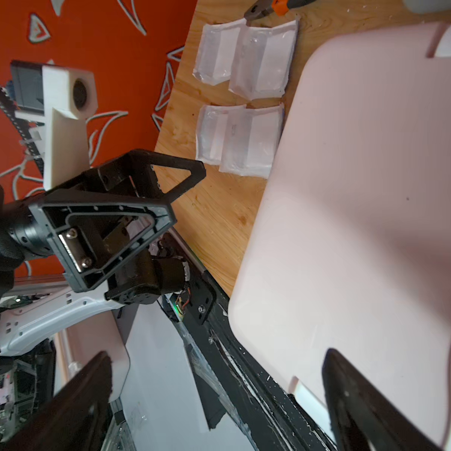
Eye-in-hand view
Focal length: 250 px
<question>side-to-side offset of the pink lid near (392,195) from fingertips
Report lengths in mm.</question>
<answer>87 millimeters right</answer>
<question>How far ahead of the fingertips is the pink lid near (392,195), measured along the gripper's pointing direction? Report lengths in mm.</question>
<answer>58 millimeters</answer>
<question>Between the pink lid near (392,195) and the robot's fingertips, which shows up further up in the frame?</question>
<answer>The pink lid near (392,195)</answer>
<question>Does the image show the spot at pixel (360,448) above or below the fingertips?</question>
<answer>Below</answer>
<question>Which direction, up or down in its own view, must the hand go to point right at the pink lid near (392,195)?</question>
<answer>Up</answer>
